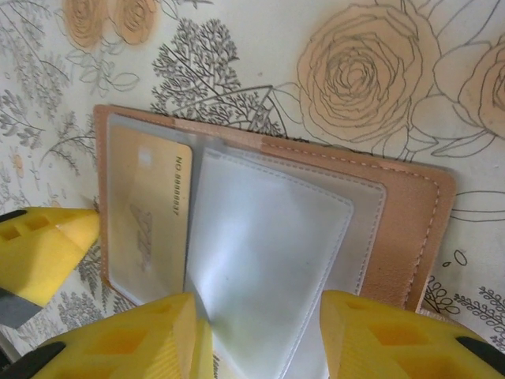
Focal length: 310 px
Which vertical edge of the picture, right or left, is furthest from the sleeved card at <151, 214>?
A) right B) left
A) right
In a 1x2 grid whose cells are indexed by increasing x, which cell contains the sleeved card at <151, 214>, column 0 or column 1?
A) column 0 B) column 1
A) column 0
